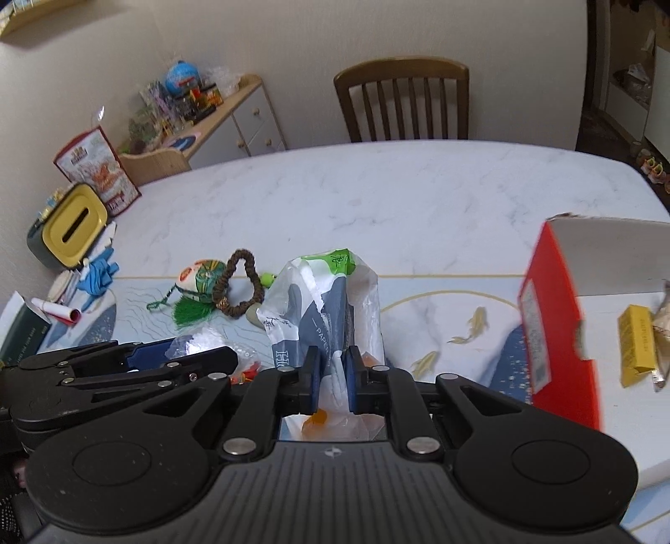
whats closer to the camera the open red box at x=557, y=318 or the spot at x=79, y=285 Going with the open red box at x=557, y=318.
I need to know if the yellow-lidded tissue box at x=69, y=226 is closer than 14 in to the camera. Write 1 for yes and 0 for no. 0
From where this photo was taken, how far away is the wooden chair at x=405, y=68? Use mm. Around 825 mm.
